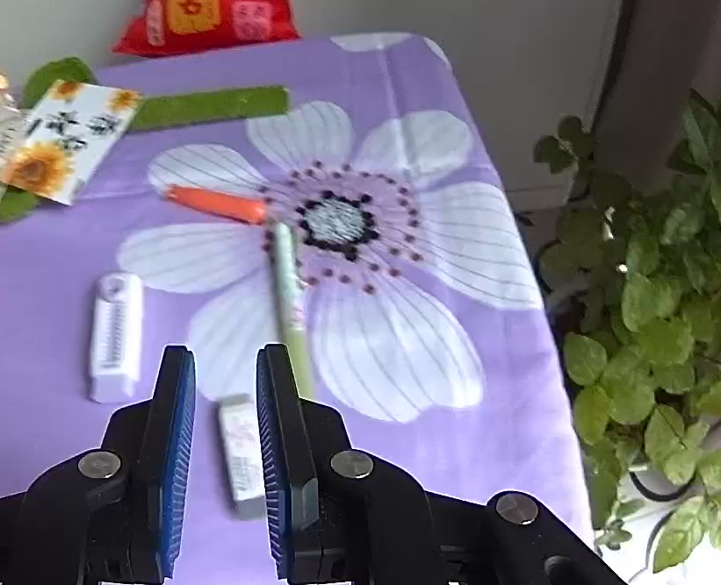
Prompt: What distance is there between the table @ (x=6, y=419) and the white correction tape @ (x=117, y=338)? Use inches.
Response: The distance from the table @ (x=6, y=419) to the white correction tape @ (x=117, y=338) is 3.2 inches.

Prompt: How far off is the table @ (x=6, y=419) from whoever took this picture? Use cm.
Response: In camera coordinates, the table @ (x=6, y=419) has a depth of 24.5 centimeters.

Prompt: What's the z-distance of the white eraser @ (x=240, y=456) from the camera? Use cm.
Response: Along the camera's viewing axis, the white eraser @ (x=240, y=456) is 23.5 centimeters out.

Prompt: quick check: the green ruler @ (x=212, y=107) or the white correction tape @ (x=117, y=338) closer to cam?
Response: Between the green ruler @ (x=212, y=107) and the white correction tape @ (x=117, y=338), the one that comes first in depth is the white correction tape.

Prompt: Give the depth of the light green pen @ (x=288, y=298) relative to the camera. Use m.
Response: The range from the camera to the light green pen @ (x=288, y=298) is 0.289 meters.

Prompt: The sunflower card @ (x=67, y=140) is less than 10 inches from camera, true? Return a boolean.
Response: false

